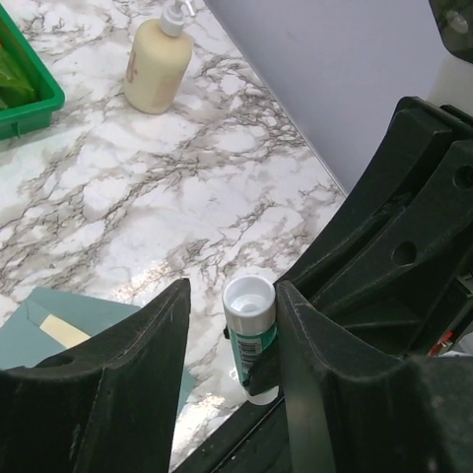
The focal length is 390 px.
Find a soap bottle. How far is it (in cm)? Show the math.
Position in the image: (162, 48)
Edges: (132, 47), (188, 61)
Apparent size = √((188 - 132)² + (61 - 47)²) = 58 px
Physical size ≈ 7.6 cm
Distance from the camera = focal length × physical size / apparent size = 390 × 7.6 / 58 = 51.1 cm
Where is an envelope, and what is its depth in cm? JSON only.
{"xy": [20, 345], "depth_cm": 41.1}
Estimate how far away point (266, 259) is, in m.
0.596
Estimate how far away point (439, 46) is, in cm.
55.8
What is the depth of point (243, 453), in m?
0.474
